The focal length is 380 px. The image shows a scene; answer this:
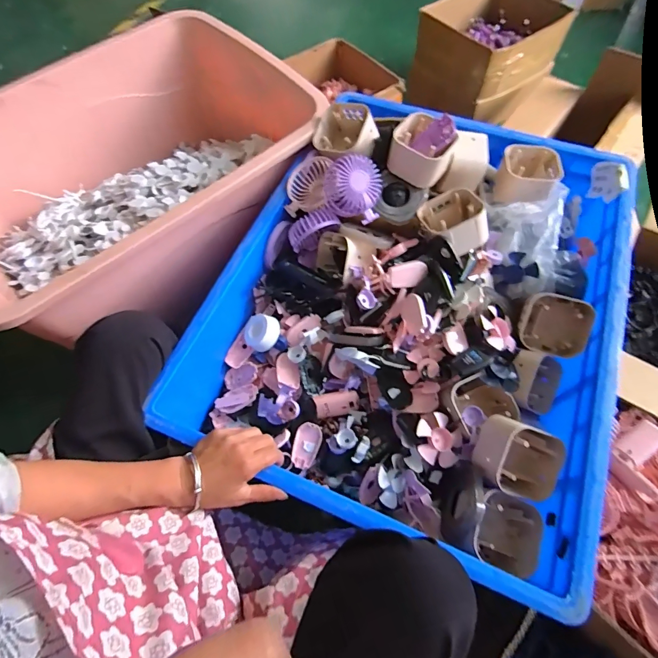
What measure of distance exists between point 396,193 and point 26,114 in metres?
0.760

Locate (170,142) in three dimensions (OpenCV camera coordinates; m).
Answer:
(-0.396, -0.467, 0.948)

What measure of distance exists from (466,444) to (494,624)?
212 millimetres

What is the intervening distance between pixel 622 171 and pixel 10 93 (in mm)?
1120

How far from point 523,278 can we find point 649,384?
340mm

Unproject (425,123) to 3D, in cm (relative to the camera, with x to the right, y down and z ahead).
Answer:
(15.2, -32.5, 59.9)

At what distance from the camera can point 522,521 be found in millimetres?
493

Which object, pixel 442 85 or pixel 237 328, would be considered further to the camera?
pixel 442 85

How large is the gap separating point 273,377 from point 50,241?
0.534m

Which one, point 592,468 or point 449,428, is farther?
point 449,428

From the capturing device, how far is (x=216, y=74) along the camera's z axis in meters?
0.848

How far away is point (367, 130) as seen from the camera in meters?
0.622

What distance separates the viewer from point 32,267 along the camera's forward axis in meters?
0.726

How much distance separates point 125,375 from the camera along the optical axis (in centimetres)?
44.6

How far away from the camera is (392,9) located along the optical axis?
191.7 centimetres

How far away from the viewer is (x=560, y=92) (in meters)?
1.050

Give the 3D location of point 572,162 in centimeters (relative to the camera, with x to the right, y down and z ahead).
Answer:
(43.6, -29.8, 67.8)

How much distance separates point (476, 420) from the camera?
20.99 inches

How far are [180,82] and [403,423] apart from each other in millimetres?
892

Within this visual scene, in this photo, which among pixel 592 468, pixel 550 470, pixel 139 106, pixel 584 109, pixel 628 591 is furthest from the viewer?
pixel 584 109

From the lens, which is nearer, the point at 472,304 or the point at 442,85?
the point at 472,304

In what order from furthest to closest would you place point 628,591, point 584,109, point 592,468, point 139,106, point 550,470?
point 584,109
point 139,106
point 628,591
point 550,470
point 592,468

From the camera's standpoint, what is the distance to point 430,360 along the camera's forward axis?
0.572 meters
